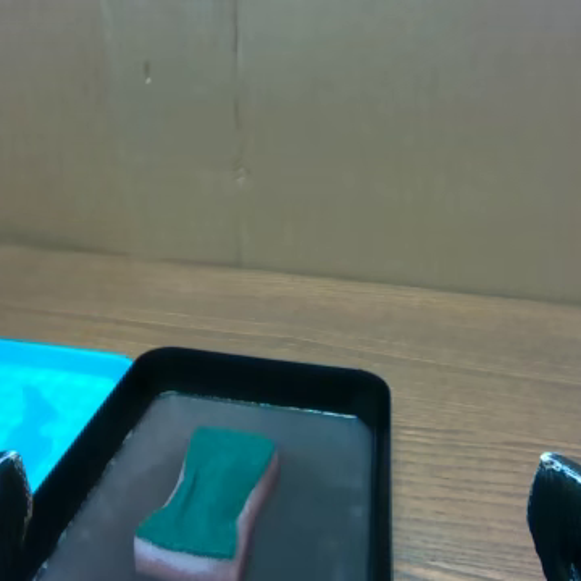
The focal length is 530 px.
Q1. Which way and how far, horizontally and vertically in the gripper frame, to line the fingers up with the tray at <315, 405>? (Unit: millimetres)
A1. 28 mm to the right; 173 mm down

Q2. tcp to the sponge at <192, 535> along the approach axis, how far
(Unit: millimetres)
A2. 115 mm

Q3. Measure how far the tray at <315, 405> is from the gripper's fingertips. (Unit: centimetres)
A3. 30.7 cm

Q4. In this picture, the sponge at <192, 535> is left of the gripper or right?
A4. Left

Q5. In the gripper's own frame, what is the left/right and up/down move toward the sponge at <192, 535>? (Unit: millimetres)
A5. 42 mm to the left; 150 mm down

